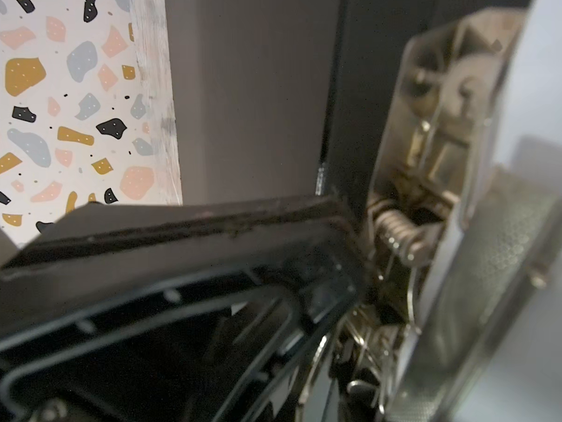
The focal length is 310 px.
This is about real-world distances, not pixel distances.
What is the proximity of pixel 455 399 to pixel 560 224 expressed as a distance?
0.037 m

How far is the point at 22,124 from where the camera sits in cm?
53.6

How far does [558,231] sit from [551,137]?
1.2 cm

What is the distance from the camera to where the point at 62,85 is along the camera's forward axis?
0.548 m

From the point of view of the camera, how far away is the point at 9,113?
528 millimetres

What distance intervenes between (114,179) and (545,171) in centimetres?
65.2

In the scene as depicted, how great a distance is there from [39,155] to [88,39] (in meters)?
0.193

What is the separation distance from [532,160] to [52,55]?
0.667 metres

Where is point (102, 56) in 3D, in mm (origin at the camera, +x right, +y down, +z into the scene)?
(-292, -237, 564)

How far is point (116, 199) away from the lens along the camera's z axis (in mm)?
607

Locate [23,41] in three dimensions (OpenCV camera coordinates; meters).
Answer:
(-0.382, -0.236, 0.521)

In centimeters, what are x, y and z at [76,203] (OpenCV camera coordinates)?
(-35.4, -0.9, 58.2)

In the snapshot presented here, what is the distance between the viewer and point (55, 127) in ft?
1.812

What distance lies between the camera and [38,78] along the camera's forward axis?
0.536 meters

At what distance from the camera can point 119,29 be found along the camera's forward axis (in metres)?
0.568

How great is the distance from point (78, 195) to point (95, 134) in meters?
0.104

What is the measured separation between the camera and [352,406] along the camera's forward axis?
0.081 meters

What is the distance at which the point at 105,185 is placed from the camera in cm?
59.5
